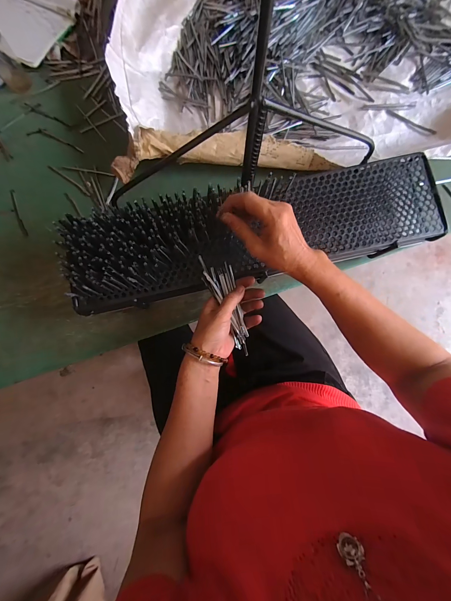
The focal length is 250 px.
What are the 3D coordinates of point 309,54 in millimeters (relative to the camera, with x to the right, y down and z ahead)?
(174, -509, 503)

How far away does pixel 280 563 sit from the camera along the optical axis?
0.597 ft

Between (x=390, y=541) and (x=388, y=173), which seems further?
(x=388, y=173)

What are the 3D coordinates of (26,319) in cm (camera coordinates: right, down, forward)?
(-36.5, 3.5, 45.2)

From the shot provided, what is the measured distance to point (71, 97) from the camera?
491 mm

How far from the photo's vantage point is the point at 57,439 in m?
1.029

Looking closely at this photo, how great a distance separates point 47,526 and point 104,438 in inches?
17.35

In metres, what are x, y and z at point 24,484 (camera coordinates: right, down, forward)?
(-0.843, 0.771, 1.038)

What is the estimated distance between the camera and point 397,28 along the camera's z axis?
1.642 feet

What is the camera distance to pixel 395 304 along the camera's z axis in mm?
1099

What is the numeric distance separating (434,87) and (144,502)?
2.940 ft

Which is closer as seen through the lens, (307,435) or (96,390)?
(307,435)

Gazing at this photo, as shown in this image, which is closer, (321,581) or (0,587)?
(321,581)

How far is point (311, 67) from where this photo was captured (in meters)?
0.504

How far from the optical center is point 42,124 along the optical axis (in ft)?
1.626

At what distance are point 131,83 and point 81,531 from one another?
5.250ft

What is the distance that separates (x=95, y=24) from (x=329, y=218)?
635 mm

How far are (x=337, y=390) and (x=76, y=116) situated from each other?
736mm

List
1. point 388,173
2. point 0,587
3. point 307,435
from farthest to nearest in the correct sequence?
point 0,587 → point 388,173 → point 307,435

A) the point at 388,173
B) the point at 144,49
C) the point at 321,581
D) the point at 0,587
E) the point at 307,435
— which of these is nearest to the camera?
the point at 321,581

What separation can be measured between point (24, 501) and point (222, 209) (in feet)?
4.725

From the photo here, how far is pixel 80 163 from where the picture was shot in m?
0.485

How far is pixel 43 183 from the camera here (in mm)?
479
